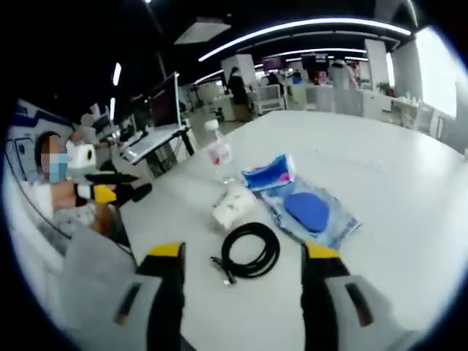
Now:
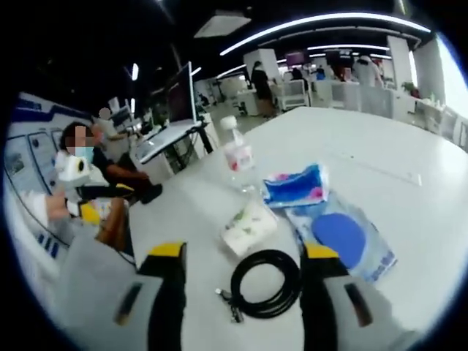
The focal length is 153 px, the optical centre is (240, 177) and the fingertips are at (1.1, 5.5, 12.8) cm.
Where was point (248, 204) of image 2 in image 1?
[230, 186]
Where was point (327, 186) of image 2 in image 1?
[294, 172]
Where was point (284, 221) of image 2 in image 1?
[260, 202]
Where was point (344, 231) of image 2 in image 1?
[310, 205]
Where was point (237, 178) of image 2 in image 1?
[219, 172]
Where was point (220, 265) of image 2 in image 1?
[211, 239]
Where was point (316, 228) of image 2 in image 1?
[287, 204]
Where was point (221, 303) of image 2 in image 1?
[215, 269]
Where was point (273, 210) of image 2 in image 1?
[251, 191]
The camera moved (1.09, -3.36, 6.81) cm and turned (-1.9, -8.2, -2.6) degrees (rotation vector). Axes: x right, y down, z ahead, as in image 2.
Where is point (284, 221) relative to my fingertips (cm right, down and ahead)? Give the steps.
Match in image 1: (260, 202)
Lens distortion: too large to triangulate
Estimated depth ~ 27.0 cm
Right of the camera ~ 8.0 cm
Down from the camera ~ 8.1 cm
From the fingertips = (right, down, depth) - fingertips = (8.0, 8.1, 27.0) - (1.1, 5.5, 12.8) = (6.9, 2.6, 14.2) cm
Is that point where the fingertips would close? no
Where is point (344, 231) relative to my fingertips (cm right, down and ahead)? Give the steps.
Match in image 1: (310, 205)
Lens distortion: too large to triangulate
Estimated depth ~ 19.4 cm
Right of the camera ~ 16.7 cm
Down from the camera ~ 8.7 cm
From the fingertips = (right, down, depth) - fingertips = (16.7, 8.7, 19.4) - (1.1, 5.5, 12.8) = (15.6, 3.2, 6.6) cm
Is that point where the fingertips would close? no
